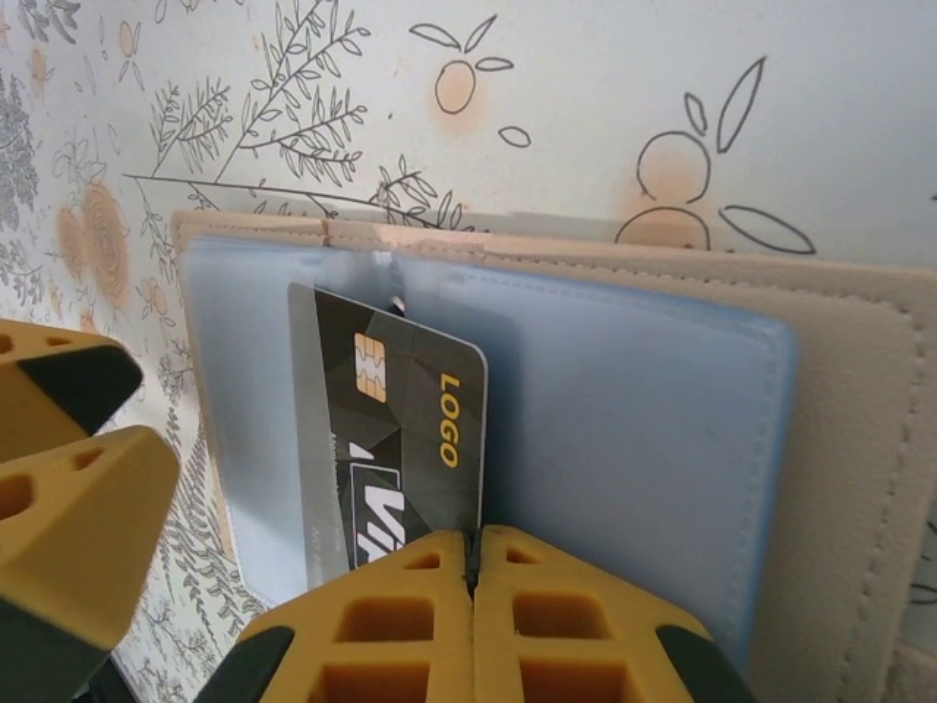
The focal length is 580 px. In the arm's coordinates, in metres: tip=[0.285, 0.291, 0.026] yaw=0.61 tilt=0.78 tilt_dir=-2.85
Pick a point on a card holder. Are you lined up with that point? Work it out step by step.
Card holder: pixel (849, 440)
Going straight down, the gripper lands at: (517, 532)
Error right in the image ≈ 0.047 m
Error up in the image ≈ 0.031 m
Image right, in the arm's axes = (cos(yaw), sin(yaw)) = (cos(0.61), sin(0.61)) = (0.820, 0.573)
Image up, in the arm's axes = (-sin(yaw), cos(yaw)) = (-0.573, 0.820)
Move = error right × image right + error up × image up = 0.047 × (0.820, 0.573) + 0.031 × (-0.573, 0.820) = (0.021, 0.052) m
Target = tip + move = (0.285, 0.291) + (0.021, 0.052) = (0.306, 0.343) m
Distance to move = √(0.021² + 0.052²) = 0.056 m
Lined up (within 0.02 m)? 0.056 ≥ 0.02, so no
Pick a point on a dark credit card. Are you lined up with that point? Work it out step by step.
Dark credit card: pixel (388, 425)
Going straight down, the gripper lands at: (517, 532)
Error right in the image ≈ -0.015 m
Error up in the image ≈ 0.020 m
Image right, in the arm's axes = (cos(yaw), sin(yaw)) = (cos(0.61), sin(0.61)) = (0.820, 0.573)
Image up, in the arm's axes = (-sin(yaw), cos(yaw)) = (-0.573, 0.820)
Move = error right × image right + error up × image up = -0.015 × (0.820, 0.573) + 0.020 × (-0.573, 0.820) = (-0.024, 0.008) m
Target = tip + move = (0.285, 0.291) + (-0.024, 0.008) = (0.261, 0.299) m
Distance to move = √((-0.024)² + 0.008²) = 0.025 m
Lined up (within 0.02 m)? 0.025 ≥ 0.02, so no
